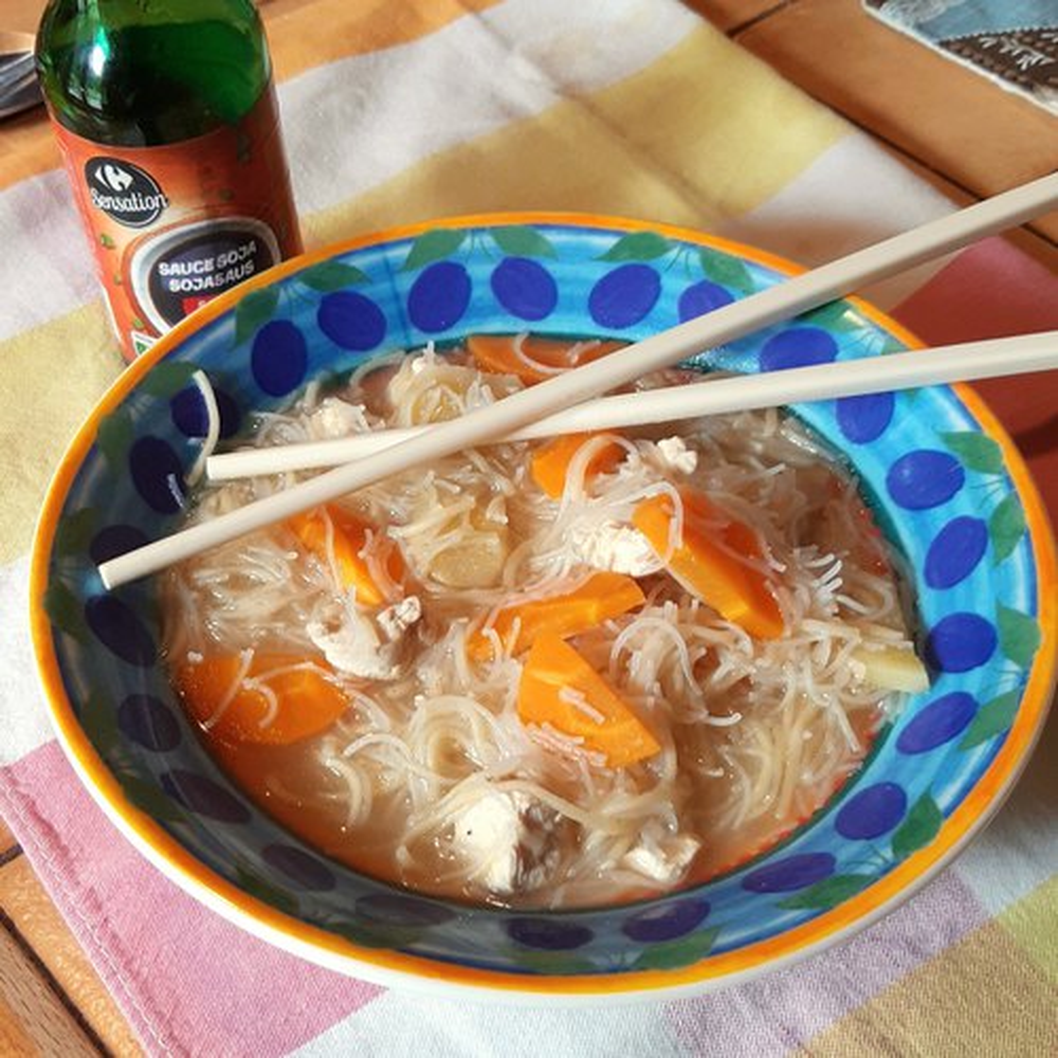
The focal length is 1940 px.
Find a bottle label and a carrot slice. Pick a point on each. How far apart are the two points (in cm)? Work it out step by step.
Bottle label: at (183, 219), depth ≈ 46.7 cm
Carrot slice: at (257, 703), depth ≈ 42.9 cm
Gap in the image plane ≈ 11.5 cm
Depth gap = 46.7 - 42.9 = 3.8 cm
Total distance = sqrt(gap in the image plane^2 + depth gap^2) = sqrt(11.5^2 + 3.8^2) = 12.1 cm
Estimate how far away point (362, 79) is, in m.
0.619
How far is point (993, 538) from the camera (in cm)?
42.8
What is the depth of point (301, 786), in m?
0.422
